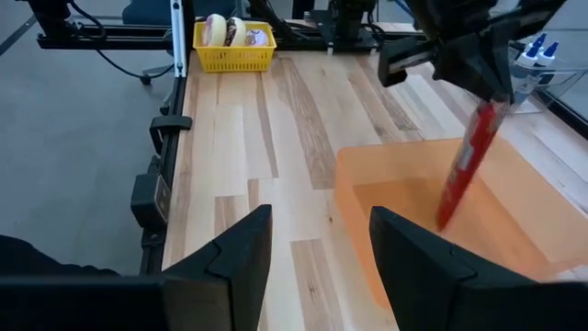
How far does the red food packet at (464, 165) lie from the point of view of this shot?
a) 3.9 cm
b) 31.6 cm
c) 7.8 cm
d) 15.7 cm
b
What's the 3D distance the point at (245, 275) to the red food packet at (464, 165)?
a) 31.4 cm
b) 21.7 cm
a
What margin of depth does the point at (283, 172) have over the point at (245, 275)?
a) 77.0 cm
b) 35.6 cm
b
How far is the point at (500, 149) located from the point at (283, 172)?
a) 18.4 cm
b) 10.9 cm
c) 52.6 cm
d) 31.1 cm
d
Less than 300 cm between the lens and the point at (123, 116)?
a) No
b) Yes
b
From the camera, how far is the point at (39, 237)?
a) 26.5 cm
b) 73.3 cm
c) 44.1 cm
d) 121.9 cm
d
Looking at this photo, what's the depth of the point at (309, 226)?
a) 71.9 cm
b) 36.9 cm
b
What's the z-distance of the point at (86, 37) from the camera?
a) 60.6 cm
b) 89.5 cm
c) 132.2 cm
a
